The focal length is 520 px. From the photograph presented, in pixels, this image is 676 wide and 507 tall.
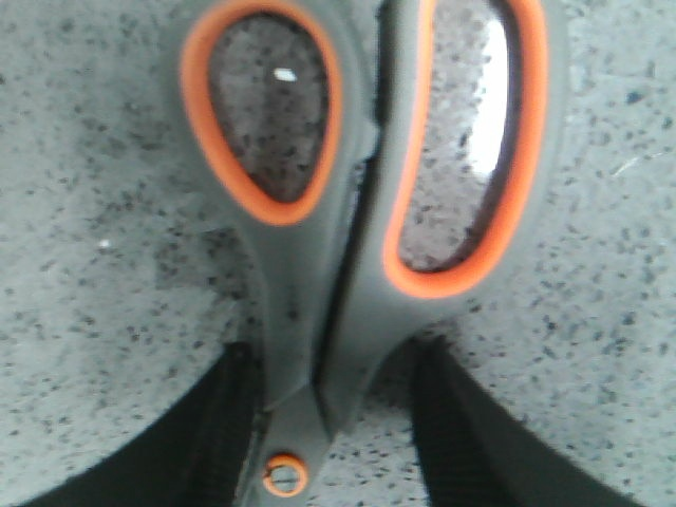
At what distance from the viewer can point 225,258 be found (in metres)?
0.121

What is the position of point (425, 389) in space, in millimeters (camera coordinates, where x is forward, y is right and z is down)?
(106, 17, 32)

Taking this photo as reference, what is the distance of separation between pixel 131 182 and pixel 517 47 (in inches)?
3.42

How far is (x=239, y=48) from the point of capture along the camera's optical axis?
0.355 ft

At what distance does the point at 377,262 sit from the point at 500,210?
0.092 feet

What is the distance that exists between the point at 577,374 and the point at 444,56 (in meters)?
0.080

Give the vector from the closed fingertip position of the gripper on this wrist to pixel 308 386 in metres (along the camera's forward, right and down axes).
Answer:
(0.002, -0.006, 0.002)

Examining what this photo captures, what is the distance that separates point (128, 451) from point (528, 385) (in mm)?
92

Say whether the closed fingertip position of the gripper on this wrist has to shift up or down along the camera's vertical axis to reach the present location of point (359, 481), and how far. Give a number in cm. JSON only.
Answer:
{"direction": "down", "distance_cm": 3.1}

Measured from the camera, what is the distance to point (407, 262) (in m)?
0.120

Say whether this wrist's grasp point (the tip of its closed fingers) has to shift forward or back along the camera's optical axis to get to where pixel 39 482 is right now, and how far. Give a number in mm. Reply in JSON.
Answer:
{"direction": "forward", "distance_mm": 23}

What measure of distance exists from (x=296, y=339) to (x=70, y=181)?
6.2 centimetres

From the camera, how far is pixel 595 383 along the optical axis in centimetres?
12.4

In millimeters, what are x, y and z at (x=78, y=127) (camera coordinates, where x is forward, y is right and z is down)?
(114, -56, -23)

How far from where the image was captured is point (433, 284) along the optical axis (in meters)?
0.112

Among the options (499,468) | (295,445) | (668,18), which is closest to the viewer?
(499,468)

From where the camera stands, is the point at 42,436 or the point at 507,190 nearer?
the point at 507,190

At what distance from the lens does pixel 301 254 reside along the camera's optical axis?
0.108 metres

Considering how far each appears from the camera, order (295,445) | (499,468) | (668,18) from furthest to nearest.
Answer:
(295,445), (668,18), (499,468)

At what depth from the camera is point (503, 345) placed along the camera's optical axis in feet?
0.405

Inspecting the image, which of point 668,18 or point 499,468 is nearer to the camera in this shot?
point 499,468

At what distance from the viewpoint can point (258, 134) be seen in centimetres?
11.3

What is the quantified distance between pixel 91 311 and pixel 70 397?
0.082ft

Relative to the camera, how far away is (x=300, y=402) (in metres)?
0.120

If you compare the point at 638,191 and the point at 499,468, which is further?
the point at 638,191

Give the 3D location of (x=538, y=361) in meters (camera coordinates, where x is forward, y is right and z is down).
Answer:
(0.124, 0.047, 0.030)

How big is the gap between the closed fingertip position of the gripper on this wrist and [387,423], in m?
0.024
